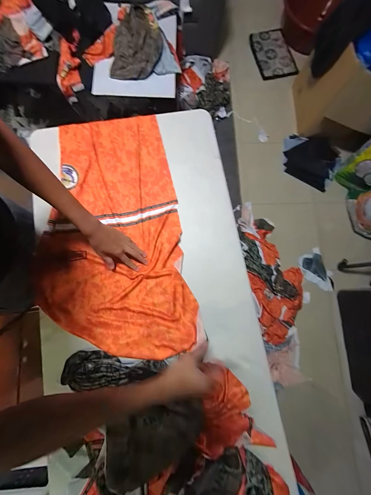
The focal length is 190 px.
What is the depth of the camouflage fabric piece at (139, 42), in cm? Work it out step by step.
Endpoints: (141, 5), (131, 80)
True size ≈ 38.8 cm
Size in the image = √((141 − 131)² + (80 − 5)²) = 76 px
Distance = focal length × true size ÷ size in the image = 190 × 38.8 ÷ 76 = 97.0 cm
